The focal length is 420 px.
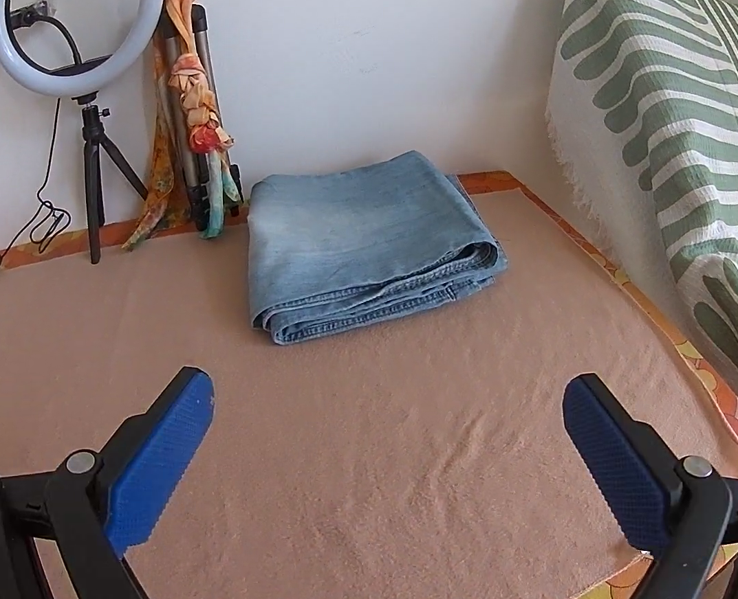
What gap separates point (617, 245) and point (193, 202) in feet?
1.879

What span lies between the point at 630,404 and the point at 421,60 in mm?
527

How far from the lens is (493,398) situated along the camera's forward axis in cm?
34.5

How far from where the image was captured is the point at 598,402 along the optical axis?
0.090 meters

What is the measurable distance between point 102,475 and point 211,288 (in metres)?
0.418

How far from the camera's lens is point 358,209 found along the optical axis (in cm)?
51.0

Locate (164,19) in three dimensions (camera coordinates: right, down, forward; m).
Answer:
(-0.246, -0.318, 0.376)

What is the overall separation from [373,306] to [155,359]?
0.222 metres

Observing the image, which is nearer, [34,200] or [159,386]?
[159,386]

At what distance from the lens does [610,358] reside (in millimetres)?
367

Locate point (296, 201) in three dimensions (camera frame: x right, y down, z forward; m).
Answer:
(-0.090, -0.120, 0.513)

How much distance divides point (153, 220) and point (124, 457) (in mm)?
559

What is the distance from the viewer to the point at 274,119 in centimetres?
55.1

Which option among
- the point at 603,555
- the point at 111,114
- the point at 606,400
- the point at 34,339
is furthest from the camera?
the point at 111,114

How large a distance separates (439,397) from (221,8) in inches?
20.41

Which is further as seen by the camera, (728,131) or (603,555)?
(728,131)

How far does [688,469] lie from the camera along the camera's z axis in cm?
6.2

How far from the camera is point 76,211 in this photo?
1.764 ft

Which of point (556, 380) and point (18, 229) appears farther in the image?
point (18, 229)

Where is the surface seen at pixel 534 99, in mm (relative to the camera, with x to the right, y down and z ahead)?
(287, -342, 639)

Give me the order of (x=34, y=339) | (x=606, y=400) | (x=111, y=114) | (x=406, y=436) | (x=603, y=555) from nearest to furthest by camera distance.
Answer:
(x=606, y=400) → (x=603, y=555) → (x=406, y=436) → (x=34, y=339) → (x=111, y=114)

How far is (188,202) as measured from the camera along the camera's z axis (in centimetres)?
56.1

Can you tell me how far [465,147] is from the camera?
0.667m
